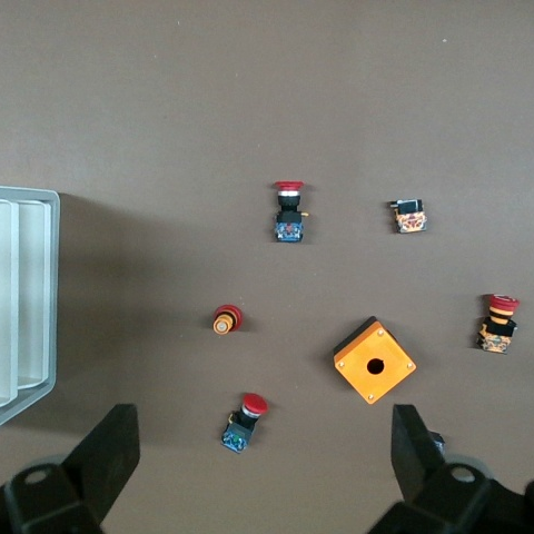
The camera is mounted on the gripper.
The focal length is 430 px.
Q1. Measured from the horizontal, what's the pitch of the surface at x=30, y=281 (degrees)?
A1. about 79°

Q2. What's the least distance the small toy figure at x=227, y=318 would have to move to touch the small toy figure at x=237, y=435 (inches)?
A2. about 3.8in

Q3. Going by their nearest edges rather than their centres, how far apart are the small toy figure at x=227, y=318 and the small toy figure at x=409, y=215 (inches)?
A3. about 9.3in

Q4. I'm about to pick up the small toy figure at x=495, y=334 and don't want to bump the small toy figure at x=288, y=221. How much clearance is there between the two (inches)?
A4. about 10.4in

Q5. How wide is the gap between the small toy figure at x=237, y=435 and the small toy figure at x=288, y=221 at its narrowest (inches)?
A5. about 8.6in

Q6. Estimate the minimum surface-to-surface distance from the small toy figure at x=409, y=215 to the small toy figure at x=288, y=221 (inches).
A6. about 4.3in

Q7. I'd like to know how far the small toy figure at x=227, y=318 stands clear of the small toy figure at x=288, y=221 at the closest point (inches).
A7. about 4.4in

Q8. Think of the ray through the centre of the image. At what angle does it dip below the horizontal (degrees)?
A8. about 80°

